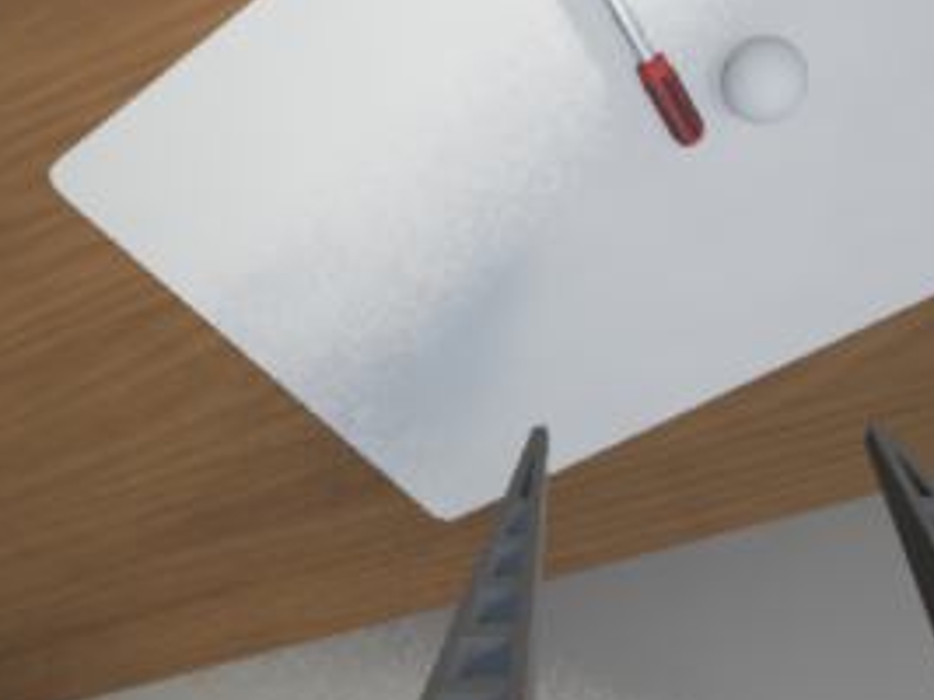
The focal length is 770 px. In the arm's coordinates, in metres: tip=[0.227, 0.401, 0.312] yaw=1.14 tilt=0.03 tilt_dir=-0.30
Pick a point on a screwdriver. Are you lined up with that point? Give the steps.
Screwdriver: pixel (648, 64)
Going straight down, the gripper lands at: (634, 34)
Offset right in the picture ≈ 0.007 m
Offset up in the picture ≈ -0.015 m
Picture right, in the arm's axes = (cos(yaw), sin(yaw)) = (cos(1.14), sin(1.14)) = (0.418, 0.909)
Picture up, in the arm's axes = (-sin(yaw), cos(yaw)) = (-0.909, 0.418)
Move = offset right * picture right + offset up * picture up = 0.007 * (0.418, 0.909) + (-0.015) * (-0.909, 0.418) = (0.017, 0.000) m
Target = tip + move = (0.227, 0.401) + (0.017, 0.000) = (0.244, 0.401) m
Distance to move = sqrt(0.017^2 + 0.000^2) = 0.017 m
Lined up (within 0.02 m)? 0.017 < 0.02, so yes
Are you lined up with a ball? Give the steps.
Ball: pixel (764, 78)
Going straight down, the gripper lands at: (634, 34)
Offset right in the picture ≈ 0.059 m
Offset up in the picture ≈ -0.014 m
Picture right, in the arm's axes = (cos(yaw), sin(yaw)) = (cos(1.14), sin(1.14)) = (0.418, 0.909)
Picture up, in the arm's axes = (-sin(yaw), cos(yaw)) = (-0.909, 0.418)
Move = offset right * picture right + offset up * picture up = 0.059 * (0.418, 0.909) + (-0.014) * (-0.909, 0.418) = (0.037, 0.048) m
Target = tip + move = (0.227, 0.401) + (0.037, 0.048) = (0.264, 0.449) m
Distance to move = sqrt(0.037^2 + 0.048^2) = 0.061 m
Lined up (within 0.02 m)? 0.061 >= 0.02, so no
